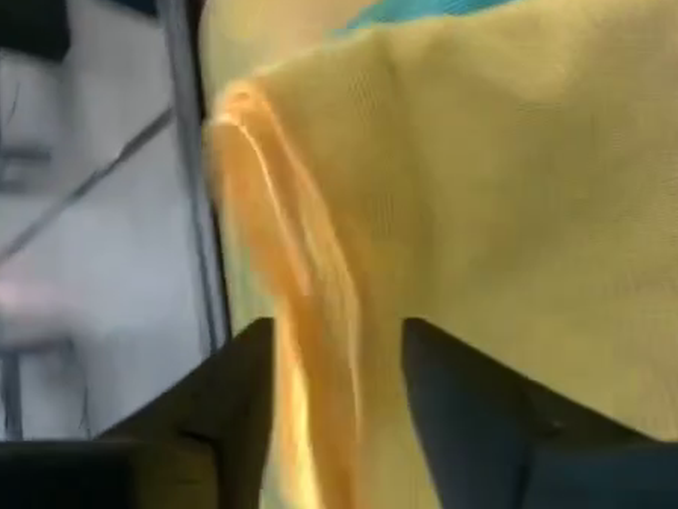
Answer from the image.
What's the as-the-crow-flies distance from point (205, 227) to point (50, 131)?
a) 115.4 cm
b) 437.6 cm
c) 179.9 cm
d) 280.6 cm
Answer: d
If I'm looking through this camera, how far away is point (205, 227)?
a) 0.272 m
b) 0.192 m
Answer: a
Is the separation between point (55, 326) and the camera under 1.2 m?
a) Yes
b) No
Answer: b
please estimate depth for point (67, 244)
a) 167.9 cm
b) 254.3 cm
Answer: b
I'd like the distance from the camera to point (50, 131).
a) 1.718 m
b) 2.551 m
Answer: b
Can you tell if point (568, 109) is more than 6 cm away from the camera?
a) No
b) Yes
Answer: b
